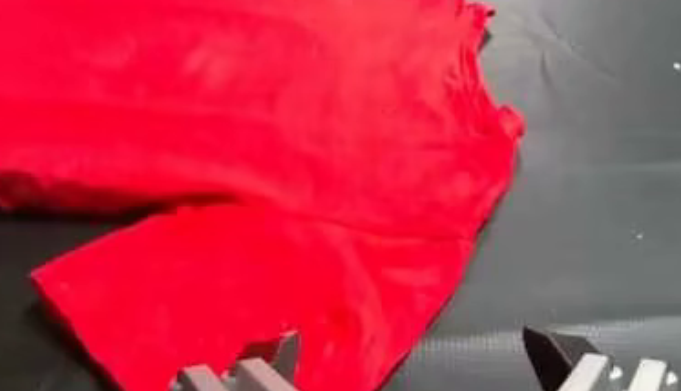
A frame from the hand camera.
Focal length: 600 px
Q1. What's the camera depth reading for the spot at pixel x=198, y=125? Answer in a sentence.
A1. The spot at pixel x=198, y=125 sits 37.4 cm from the camera.

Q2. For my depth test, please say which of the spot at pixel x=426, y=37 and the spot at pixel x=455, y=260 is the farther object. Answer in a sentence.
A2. Between the spot at pixel x=455, y=260 and the spot at pixel x=426, y=37, the one that lies farther from the camera is the spot at pixel x=426, y=37.

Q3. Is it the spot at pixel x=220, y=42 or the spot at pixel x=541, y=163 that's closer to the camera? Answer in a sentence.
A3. Of the two, the spot at pixel x=220, y=42 and the spot at pixel x=541, y=163, the one nearest the camera is the spot at pixel x=541, y=163.

